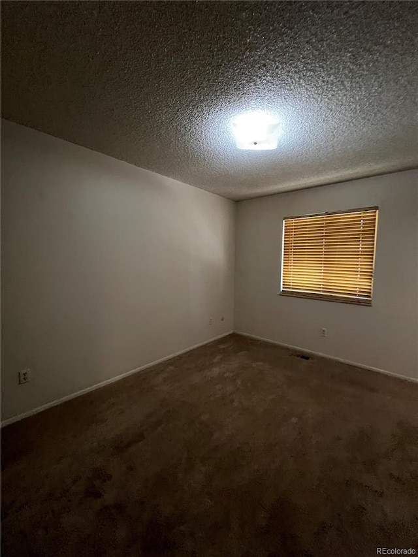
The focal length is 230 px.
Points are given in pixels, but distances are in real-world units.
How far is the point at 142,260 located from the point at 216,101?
1.82 metres

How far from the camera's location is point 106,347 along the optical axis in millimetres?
2529

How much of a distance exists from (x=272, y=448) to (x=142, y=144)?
2747 millimetres

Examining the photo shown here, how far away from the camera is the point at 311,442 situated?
5.80 feet

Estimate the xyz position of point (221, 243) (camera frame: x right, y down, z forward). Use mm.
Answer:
(218, -593, 3980)

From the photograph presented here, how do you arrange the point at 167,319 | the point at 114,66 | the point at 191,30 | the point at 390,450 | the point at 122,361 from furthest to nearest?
1. the point at 167,319
2. the point at 122,361
3. the point at 390,450
4. the point at 114,66
5. the point at 191,30

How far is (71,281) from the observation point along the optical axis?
2232mm

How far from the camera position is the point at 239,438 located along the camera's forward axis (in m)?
1.80

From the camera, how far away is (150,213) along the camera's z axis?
9.37 feet

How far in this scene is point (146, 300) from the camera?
2.89 metres

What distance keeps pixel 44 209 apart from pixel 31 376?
146cm

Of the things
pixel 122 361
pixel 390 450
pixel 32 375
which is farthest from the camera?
pixel 122 361

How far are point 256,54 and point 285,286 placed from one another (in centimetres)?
304

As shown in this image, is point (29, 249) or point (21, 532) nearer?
point (21, 532)

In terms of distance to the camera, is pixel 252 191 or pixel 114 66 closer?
pixel 114 66

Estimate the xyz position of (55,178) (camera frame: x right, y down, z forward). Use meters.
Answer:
(-1.38, -0.90, 2.09)

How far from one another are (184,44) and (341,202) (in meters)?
2.75

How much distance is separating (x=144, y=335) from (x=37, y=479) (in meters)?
1.58

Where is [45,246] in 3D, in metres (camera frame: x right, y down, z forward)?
(-1.45, -0.28, 2.05)

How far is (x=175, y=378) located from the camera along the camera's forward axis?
268cm

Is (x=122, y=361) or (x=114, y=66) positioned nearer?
(x=114, y=66)

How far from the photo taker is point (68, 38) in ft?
3.61

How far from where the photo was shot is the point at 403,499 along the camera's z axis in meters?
1.34
